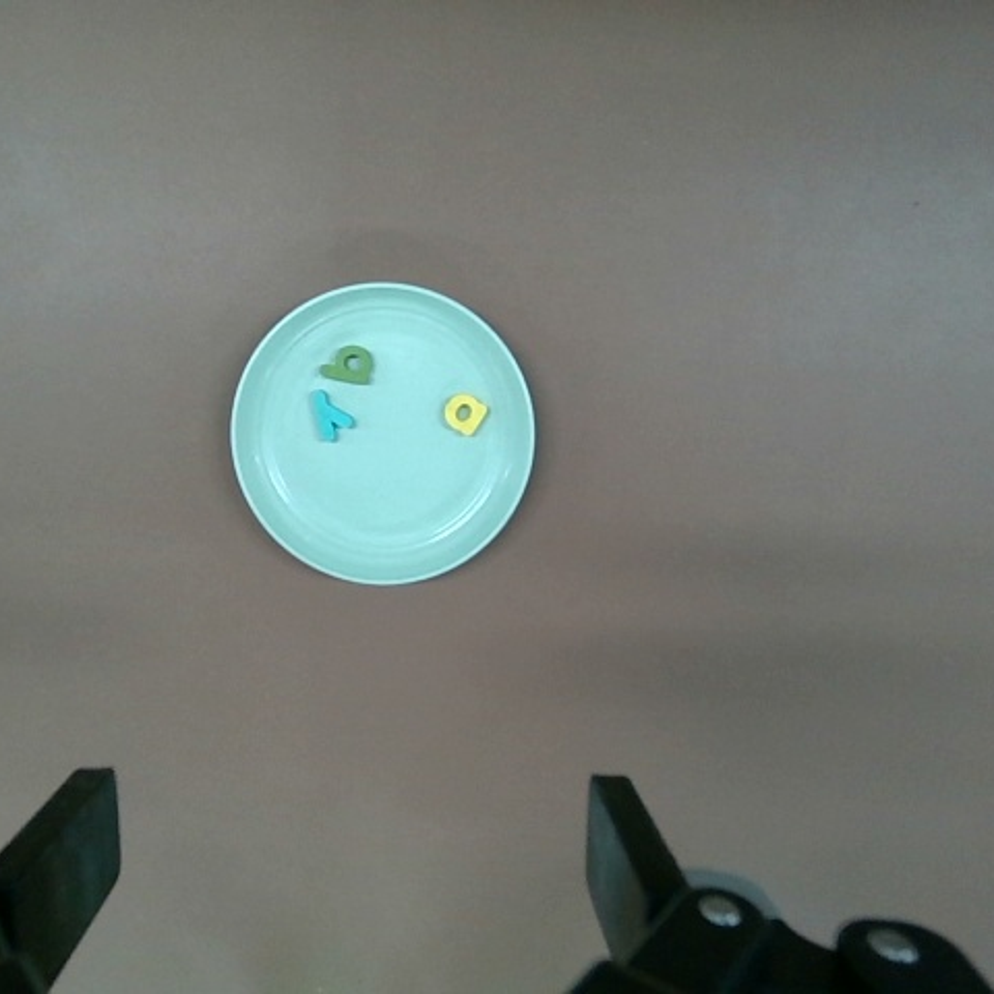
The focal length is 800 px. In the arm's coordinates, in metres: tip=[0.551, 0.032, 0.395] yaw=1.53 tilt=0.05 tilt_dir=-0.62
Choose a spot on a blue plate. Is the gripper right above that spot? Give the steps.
Blue plate: pixel (396, 502)
Where the gripper would land: (408, 495)
Error right in the picture ≈ -0.008 m
Error up in the picture ≈ -0.004 m
Picture right, in the arm's axes = (cos(yaw), sin(yaw)) = (cos(1.53), sin(1.53)) = (0.041, 0.999)
Picture up, in the arm's axes = (-sin(yaw), cos(yaw)) = (-0.999, 0.041)
Move = error right · picture right + error up · picture up = -0.008 · (0.041, 0.999) + (-0.004) · (-0.999, 0.041) = (0.004, -0.008) m
Target = tip + move = (0.551, 0.032) + (0.004, -0.008) = (0.555, 0.024) m
Distance to move = √(0.004² + (-0.008)²) = 0.009 m
Lined up (within 0.02 m)? 0.009 < 0.02, so yes
